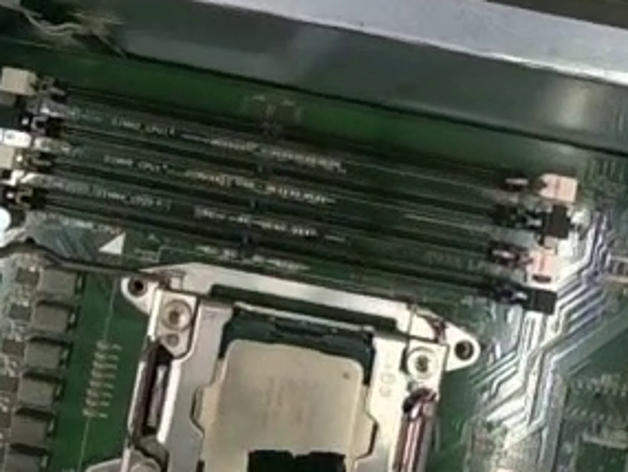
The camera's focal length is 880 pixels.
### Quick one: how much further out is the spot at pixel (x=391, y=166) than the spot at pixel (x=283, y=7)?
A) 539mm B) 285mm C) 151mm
C) 151mm

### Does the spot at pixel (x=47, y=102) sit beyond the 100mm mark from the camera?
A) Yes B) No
A) Yes

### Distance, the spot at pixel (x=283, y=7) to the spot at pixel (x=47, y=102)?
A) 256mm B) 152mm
B) 152mm

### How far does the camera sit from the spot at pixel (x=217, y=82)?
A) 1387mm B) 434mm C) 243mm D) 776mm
C) 243mm

